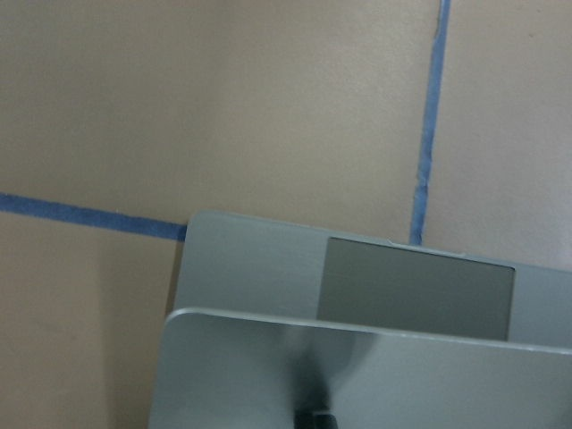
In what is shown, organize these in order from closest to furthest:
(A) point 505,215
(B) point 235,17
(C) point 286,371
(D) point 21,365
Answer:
(C) point 286,371
(D) point 21,365
(B) point 235,17
(A) point 505,215

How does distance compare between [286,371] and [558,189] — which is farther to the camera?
[558,189]

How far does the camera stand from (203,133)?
0.26 meters

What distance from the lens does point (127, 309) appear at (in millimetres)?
240

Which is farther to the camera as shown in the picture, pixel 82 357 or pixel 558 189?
pixel 558 189

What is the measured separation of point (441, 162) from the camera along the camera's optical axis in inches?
11.36

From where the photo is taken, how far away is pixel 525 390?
0.576ft

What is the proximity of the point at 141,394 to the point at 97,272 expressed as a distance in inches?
2.96

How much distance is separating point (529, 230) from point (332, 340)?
0.21 meters

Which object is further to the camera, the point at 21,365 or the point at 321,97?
the point at 321,97

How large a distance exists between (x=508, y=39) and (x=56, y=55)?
0.30 meters

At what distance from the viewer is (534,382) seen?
0.577 feet

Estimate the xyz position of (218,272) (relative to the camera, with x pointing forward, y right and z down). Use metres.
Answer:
(0.244, -0.040, 0.032)

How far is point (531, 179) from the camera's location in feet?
1.00

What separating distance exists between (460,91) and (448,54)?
0.03 m

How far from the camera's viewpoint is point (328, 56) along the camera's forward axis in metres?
0.27

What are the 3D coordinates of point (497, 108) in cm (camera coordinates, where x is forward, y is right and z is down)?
(30.0, 15.3, -7.8)

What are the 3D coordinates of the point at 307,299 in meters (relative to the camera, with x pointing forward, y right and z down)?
(0.255, 0.013, 0.051)

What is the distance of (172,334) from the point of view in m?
0.17

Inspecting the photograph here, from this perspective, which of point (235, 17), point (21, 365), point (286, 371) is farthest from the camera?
point (235, 17)

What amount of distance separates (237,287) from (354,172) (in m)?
0.11

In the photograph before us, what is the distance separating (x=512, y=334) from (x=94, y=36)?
32.8 centimetres

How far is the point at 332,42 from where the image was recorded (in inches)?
10.85
